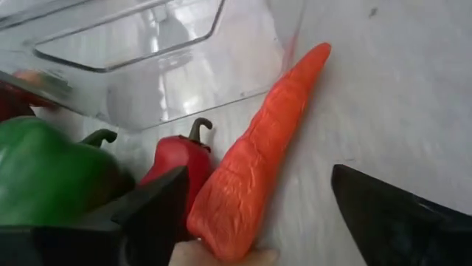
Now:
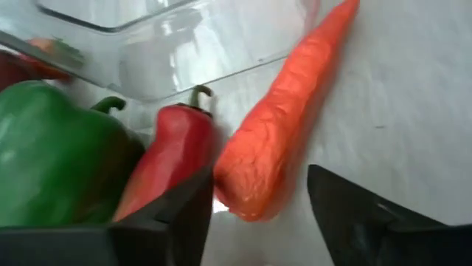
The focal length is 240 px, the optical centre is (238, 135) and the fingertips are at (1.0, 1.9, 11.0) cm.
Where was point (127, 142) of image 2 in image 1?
[118, 176]
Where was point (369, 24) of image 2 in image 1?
[339, 66]
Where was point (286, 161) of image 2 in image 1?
[264, 196]
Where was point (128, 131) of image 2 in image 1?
[120, 164]
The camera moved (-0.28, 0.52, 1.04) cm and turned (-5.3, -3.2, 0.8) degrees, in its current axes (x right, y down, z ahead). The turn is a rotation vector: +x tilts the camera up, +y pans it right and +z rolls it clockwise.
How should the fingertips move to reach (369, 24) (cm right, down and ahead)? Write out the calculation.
Same point in image 1: (339, 66)
Lens distortion: small, but the point shifts too little to triangulate reliably
Depth by eye ≈ 15.5 cm
Right of the camera ≈ 8.6 cm
Down from the camera ≈ -7.3 cm
Offset = (right, down, depth) - fingertips = (8.6, -7.3, 15.5) - (1.0, 1.9, 11.0) = (7.6, -9.2, 4.5) cm
Between the fingers? no
